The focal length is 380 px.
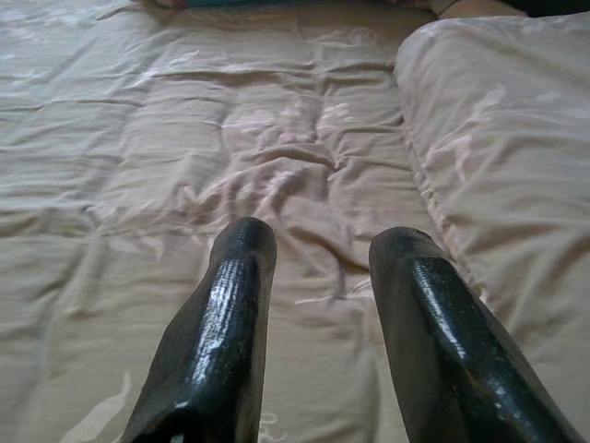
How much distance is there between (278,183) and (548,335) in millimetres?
305

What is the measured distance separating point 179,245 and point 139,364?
12.4 centimetres

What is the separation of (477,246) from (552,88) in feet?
0.735

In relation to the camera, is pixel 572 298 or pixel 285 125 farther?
pixel 285 125

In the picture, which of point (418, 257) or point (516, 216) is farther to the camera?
point (516, 216)

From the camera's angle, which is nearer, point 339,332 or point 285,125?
point 339,332

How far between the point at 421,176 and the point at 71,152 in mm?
454

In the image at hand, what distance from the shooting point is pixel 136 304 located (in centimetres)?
34.4

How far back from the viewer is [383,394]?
0.948 ft

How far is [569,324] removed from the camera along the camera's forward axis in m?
0.229

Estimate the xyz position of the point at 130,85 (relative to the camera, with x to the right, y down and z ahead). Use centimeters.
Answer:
(-27.3, -22.4, 60.8)

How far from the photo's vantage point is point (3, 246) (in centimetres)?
38.3

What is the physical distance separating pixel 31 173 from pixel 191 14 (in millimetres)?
519

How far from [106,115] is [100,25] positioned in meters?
0.341

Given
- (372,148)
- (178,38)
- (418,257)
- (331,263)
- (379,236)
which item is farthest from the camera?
(178,38)

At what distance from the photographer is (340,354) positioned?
30.8 centimetres

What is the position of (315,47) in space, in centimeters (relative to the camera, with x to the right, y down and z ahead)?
(3.8, -33.3, 70.7)

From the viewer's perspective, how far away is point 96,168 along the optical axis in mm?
472

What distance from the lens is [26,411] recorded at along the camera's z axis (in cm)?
28.2

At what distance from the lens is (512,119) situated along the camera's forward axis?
1.197 ft

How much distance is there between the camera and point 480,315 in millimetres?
63

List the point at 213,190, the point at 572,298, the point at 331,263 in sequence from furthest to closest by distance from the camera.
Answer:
the point at 213,190
the point at 331,263
the point at 572,298

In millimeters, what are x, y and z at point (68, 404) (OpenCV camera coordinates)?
(-176, 142, 286)
